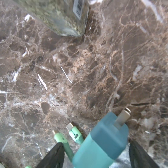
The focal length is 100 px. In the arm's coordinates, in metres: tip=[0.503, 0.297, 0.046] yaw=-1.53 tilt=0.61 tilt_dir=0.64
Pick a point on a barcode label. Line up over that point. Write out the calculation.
Barcode label: at (78, 7)
Going straight down, the gripper lands at: (95, 147)
Gap right in the picture ≈ -0.017 m
Gap up in the picture ≈ 0.127 m
Picture right, in the arm's axes = (cos(yaw), sin(yaw)) = (cos(-1.53), sin(-1.53)) = (0.041, -0.999)
Picture up, in the arm's axes = (-sin(yaw), cos(yaw)) = (0.999, 0.041)
Move = gap right × picture right + gap up × picture up = -0.017 × (0.041, -0.999) + 0.127 × (0.999, 0.041) = (0.126, 0.022) m
Goal = tip + move = (0.503, 0.297) + (0.126, 0.022) = (0.629, 0.319) m
Distance to move = √(0.126² + 0.022²) = 0.128 m
Lined up already (within 0.02 m)? 0.128 ≥ 0.02, so no
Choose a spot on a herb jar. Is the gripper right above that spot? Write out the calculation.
Herb jar: at (59, 15)
Going straight down, the gripper lands at: (95, 147)
Gap right in the picture ≈ -0.026 m
Gap up in the picture ≈ 0.111 m
Picture right, in the arm's axes = (cos(yaw), sin(yaw)) = (cos(-1.53), sin(-1.53)) = (0.041, -0.999)
Picture up, in the arm's axes = (-sin(yaw), cos(yaw)) = (0.999, 0.041)
Move = gap right × picture right + gap up × picture up = -0.026 × (0.041, -0.999) + 0.111 × (0.999, 0.041) = (0.110, 0.031) m
Goal = tip + move = (0.503, 0.297) + (0.110, 0.031) = (0.613, 0.328) m
Distance to move = √(0.110² + 0.031²) = 0.114 m
Lined up (within 0.02 m)? 0.114 ≥ 0.02, so no
